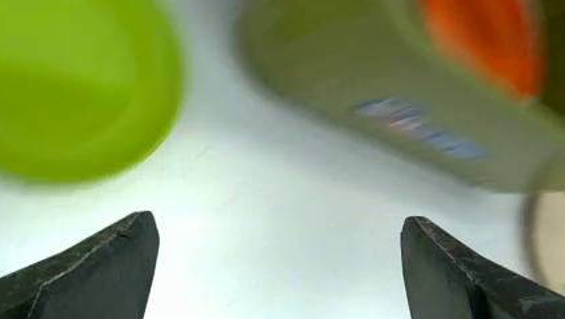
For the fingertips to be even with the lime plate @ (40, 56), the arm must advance 153 mm.
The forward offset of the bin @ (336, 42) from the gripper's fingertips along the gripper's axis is 167 mm.
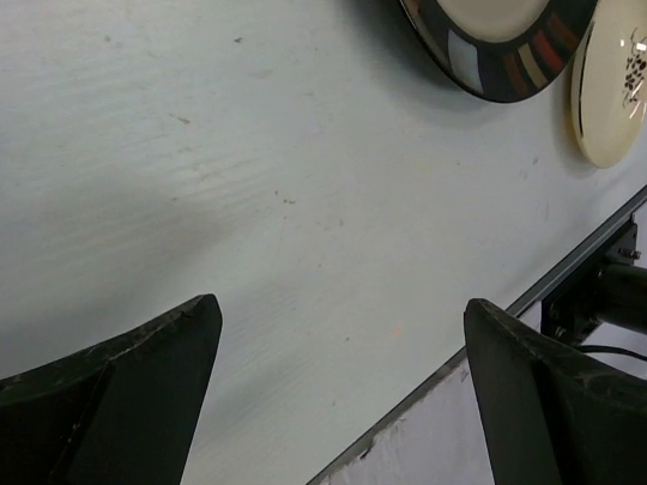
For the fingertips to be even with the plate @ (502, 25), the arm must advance 192 mm.
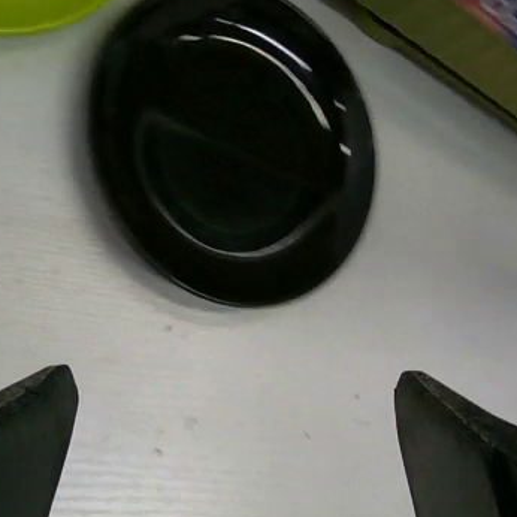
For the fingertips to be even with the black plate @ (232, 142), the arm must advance 158 mm.
